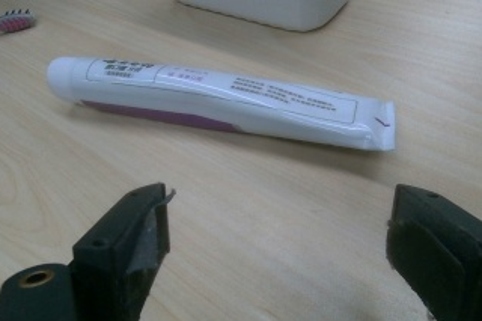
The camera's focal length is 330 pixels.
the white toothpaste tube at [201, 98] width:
3 centimetres
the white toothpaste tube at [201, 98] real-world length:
20 centimetres
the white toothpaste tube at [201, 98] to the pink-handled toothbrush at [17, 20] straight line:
23 centimetres
